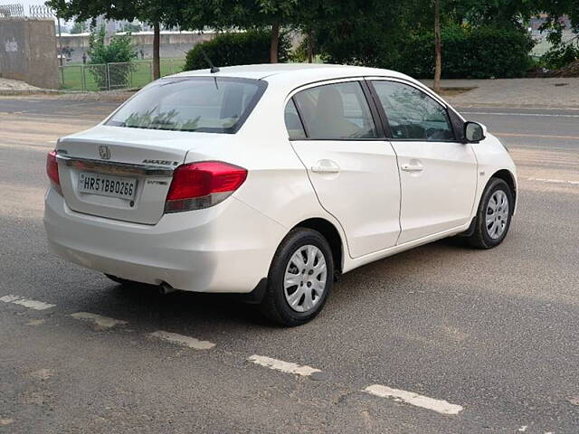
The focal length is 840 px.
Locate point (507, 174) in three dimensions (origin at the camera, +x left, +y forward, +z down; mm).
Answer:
(-1891, 7227, -364)

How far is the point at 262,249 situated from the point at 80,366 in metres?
1.23

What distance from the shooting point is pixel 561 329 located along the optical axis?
203 inches

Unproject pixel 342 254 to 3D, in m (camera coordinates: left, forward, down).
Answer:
(-0.35, 5.57, 0.25)

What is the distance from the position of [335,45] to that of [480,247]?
25.5m

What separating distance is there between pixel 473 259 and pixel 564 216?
196cm

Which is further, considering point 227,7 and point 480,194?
point 227,7

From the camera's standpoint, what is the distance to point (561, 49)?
30.8 meters

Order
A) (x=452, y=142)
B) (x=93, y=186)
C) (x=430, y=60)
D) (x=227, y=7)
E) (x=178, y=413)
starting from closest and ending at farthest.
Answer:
1. (x=178, y=413)
2. (x=93, y=186)
3. (x=452, y=142)
4. (x=227, y=7)
5. (x=430, y=60)

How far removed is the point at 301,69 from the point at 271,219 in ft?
4.48

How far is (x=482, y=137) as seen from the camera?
6.71 m

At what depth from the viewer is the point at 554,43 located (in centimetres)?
3081

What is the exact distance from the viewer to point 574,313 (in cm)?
546

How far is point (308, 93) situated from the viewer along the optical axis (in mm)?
5539

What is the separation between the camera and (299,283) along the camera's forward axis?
521cm

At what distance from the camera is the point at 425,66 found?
31031 mm

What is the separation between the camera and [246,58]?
3516cm

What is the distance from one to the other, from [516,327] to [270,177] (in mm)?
1798

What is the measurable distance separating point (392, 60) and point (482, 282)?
25826mm

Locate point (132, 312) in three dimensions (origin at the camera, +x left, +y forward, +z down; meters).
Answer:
(1.06, 5.66, 0.65)

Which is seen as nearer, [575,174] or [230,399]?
[230,399]

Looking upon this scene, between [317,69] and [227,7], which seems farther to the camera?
[227,7]

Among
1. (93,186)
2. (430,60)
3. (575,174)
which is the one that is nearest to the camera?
(93,186)
